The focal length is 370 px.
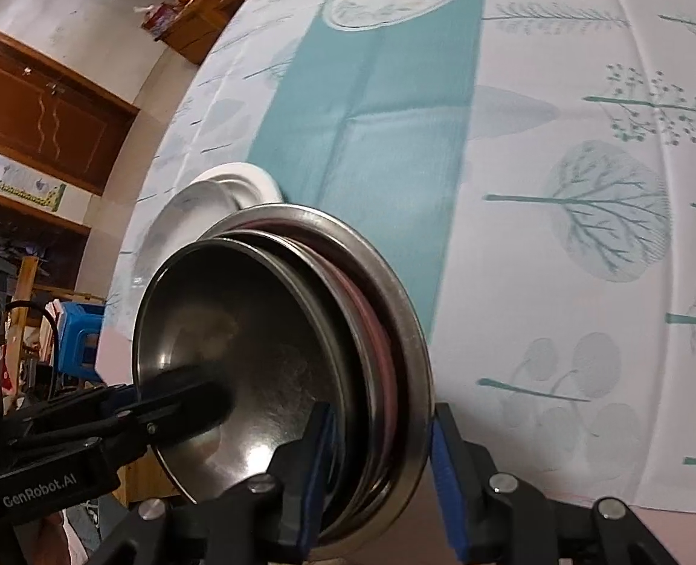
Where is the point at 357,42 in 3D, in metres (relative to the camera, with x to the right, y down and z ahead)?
(0.005, -0.260, 0.339)

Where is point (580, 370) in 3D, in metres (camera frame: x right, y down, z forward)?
(0.128, 0.046, 0.170)

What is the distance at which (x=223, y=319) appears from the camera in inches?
6.03

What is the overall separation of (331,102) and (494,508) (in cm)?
34.4

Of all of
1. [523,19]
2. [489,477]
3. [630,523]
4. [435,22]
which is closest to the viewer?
[630,523]

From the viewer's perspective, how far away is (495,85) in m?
0.244

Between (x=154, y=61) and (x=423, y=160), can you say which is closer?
(x=423, y=160)

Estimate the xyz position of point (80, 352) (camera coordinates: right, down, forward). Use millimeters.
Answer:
(-1189, 270, 1294)

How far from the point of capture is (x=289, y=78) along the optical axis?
0.375 meters

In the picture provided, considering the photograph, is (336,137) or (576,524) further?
(336,137)

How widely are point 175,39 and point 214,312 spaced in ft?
8.894

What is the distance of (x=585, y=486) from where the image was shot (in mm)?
149

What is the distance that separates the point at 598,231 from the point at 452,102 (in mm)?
150

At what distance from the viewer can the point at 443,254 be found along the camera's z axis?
0.757 feet

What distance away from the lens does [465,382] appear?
0.202 metres

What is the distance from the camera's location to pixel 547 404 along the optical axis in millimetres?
175

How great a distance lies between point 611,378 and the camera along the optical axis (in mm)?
160

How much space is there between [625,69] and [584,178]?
12.1 cm

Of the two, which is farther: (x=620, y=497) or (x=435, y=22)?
(x=435, y=22)

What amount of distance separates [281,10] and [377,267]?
0.555 m

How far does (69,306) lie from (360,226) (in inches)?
66.08

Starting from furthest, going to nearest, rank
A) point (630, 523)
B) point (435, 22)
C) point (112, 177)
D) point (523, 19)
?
point (112, 177), point (435, 22), point (523, 19), point (630, 523)

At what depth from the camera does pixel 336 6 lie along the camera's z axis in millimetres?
389
